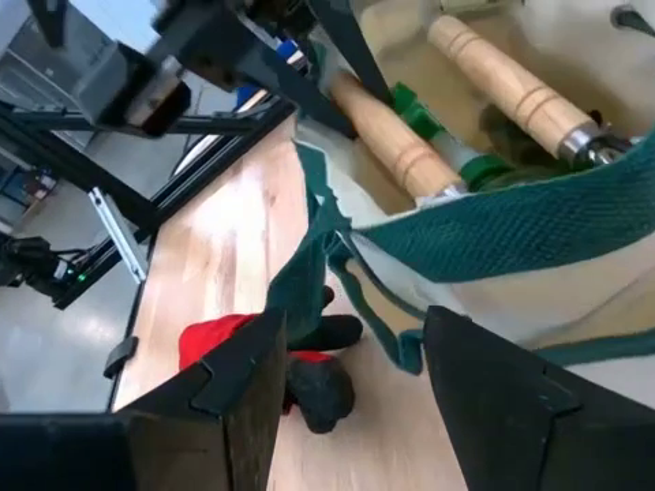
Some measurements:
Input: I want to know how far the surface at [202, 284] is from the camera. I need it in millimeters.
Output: 482 mm.
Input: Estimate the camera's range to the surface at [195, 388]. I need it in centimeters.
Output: Approximately 6.5 cm.
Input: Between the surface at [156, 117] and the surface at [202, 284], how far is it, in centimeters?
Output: It's about 29.0 cm.
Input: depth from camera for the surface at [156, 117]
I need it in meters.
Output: That's 0.218 m.
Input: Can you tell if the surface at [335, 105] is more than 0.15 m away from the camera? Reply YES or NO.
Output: YES
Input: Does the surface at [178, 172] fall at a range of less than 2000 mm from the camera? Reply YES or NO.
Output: YES
